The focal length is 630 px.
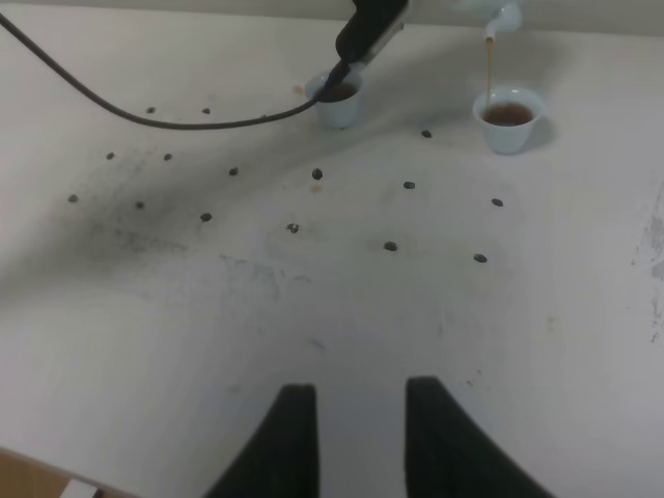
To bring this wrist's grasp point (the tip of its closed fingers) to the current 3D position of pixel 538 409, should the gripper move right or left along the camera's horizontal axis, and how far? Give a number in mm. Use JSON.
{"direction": "right", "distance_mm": 130}

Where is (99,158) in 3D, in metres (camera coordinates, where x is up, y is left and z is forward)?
(0.094, 0.240, 0.650)

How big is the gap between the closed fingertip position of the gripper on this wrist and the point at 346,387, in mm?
324

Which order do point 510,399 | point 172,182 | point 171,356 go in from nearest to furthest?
1. point 510,399
2. point 171,356
3. point 172,182

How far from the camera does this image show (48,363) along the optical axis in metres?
0.481

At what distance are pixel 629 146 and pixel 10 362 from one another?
546 mm

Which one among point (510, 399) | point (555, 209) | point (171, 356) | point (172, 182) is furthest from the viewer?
point (172, 182)

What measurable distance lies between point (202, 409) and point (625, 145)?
1.402 feet

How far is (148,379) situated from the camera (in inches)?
18.17

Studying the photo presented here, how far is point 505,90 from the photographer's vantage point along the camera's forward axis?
58.9 cm

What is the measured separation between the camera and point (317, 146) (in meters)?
0.622

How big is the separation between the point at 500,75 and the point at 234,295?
0.373 m

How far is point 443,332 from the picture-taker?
0.459 metres

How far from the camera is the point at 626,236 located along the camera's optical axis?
50.1 cm

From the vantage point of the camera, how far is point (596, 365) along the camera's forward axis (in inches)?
16.85

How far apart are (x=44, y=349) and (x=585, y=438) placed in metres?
0.469

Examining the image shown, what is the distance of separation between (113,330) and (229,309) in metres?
0.091

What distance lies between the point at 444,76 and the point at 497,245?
0.814 ft

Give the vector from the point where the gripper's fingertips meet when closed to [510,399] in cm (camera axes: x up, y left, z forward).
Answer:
(-6.8, -11.4, 29.7)

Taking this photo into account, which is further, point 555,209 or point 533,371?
point 555,209

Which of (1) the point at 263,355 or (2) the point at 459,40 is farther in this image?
(2) the point at 459,40

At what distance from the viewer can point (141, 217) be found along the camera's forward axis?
0.582m

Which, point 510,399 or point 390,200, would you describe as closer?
point 510,399

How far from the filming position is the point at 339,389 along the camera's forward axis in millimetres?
437

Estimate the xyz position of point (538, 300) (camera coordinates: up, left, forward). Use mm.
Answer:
(-37, -151, 469)

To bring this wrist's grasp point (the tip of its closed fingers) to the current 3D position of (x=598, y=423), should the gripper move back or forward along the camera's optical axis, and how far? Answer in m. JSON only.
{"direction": "back", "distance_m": 0.019}

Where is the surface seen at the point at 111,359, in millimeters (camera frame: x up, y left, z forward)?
(-82, 167, 478)
